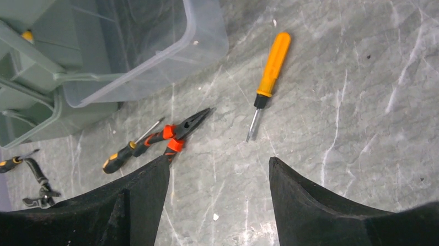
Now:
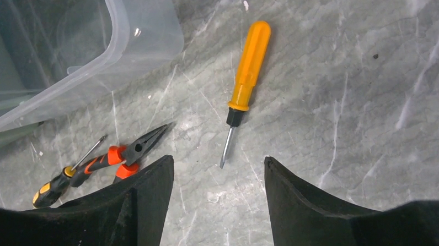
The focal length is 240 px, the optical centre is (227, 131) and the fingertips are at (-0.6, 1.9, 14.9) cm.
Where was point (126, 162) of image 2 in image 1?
[176, 137]
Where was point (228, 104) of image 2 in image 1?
[256, 91]
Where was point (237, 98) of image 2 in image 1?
[263, 86]
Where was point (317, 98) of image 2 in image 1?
[324, 88]
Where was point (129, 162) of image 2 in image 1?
[178, 137]
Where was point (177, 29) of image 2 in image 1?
[225, 38]
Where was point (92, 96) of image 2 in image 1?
[159, 86]
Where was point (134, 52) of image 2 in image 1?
[194, 47]
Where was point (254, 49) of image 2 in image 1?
[277, 51]
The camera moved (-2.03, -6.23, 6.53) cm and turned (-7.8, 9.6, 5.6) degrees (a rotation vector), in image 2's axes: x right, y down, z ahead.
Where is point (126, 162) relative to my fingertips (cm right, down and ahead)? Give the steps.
Same point in image 1: (176, 137)
Lens distortion: small
Without the rotation = (176, 137) rotated by (7.8, -9.6, -5.6) degrees = (131, 111)
Disparity in y = 111 - 162 = -51 px
Pixels from centre = 111 - 131 = -20 px
Depth = (focal length · move down - pixels from centre · move ahead) / disparity = (240 · (-6.23) - (-20) · 6.53) / (-51) = (-1495.2 - (-130.6)) / (-51) = -1364.6 / (-51) = 26.8 cm
Right of the camera = (x - centre x) · depth / focal length = (126 - 227) · 26.8 / 240 = -11.3 cm
Down from the camera = (y - centre y) · depth / focal length = (162 - 131) · 26.8 / 240 = 3.5 cm
Offset = (right, down, depth) - fingertips = (-11.3, 3.5, 26.8) - (-0.6, 1.9, 14.9) = (-10.7, 1.6, 11.9) cm
Between the fingers? no
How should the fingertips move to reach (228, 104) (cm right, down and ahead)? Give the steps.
Same point in image 1: (256, 91)
Lens distortion: small
Without the rotation = (256, 91) rotated by (7.8, -9.6, -5.6) degrees = (210, 56)
Disparity in y = 56 - 104 = -48 px
Pixels from centre = 56 - 131 = -75 px
Depth = (focal length · move down - pixels from centre · move ahead) / disparity = (240 · (-6.23) - (-75) · 6.53) / (-48) = (-1495.2 - (-489.75)) / (-48) = -1005.45 / (-48) = 20.9 cm
Right of the camera = (x - centre x) · depth / focal length = (228 - 227) · 20.9 / 240 = 0.1 cm
Down from the camera = (y - centre y) · depth / focal length = (104 - 131) · 20.9 / 240 = -2.4 cm
Offset = (right, down, depth) - fingertips = (0.1, -2.4, 20.9) - (-0.6, 1.9, 14.9) = (0.7, -4.3, 6.0) cm
Between the fingers? no
